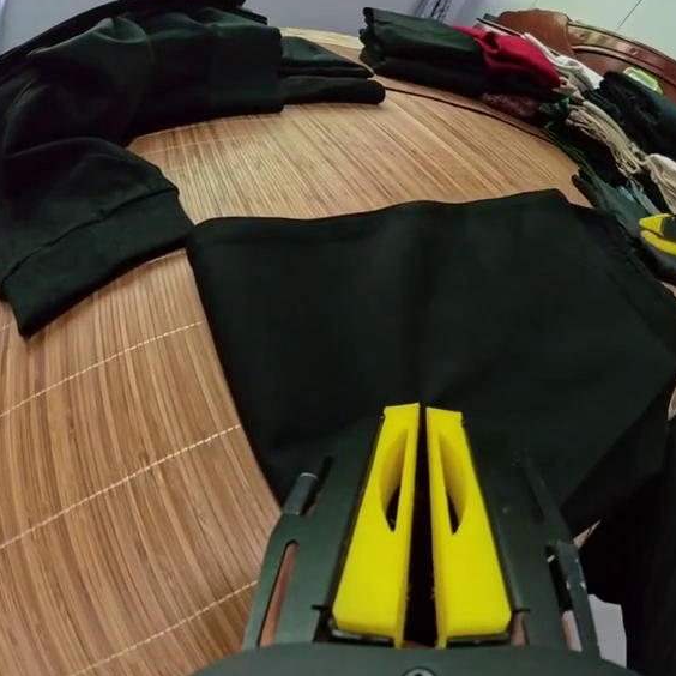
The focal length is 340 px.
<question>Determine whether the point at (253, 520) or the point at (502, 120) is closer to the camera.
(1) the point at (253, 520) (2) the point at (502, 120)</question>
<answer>(1) the point at (253, 520)</answer>
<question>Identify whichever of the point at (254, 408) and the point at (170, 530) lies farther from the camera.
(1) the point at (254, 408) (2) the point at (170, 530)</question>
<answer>(1) the point at (254, 408)</answer>
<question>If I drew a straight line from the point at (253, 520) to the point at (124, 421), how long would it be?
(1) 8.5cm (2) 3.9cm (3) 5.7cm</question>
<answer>(1) 8.5cm</answer>
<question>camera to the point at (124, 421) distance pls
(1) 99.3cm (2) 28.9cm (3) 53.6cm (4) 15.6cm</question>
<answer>(4) 15.6cm</answer>
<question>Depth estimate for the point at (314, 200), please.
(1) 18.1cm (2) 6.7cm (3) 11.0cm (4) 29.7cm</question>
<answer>(4) 29.7cm</answer>
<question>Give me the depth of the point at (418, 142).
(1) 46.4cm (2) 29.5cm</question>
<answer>(1) 46.4cm</answer>
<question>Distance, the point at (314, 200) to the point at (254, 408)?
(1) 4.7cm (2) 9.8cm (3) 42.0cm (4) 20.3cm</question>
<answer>(4) 20.3cm</answer>
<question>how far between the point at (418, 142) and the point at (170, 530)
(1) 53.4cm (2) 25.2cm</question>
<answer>(1) 53.4cm</answer>
